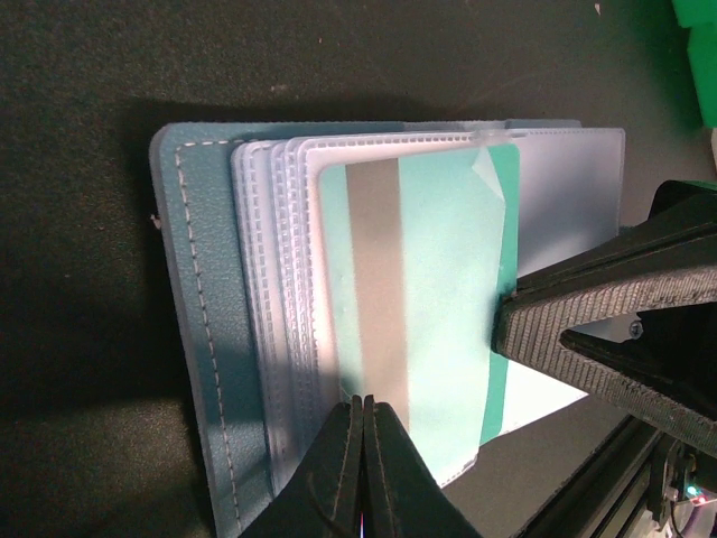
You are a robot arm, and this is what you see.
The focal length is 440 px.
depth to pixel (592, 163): 0.143m
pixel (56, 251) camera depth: 0.065m
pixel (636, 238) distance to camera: 0.119m
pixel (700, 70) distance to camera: 0.293m
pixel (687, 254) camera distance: 0.106m
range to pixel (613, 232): 0.158m
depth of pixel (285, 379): 0.085m
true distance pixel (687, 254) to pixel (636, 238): 0.015m
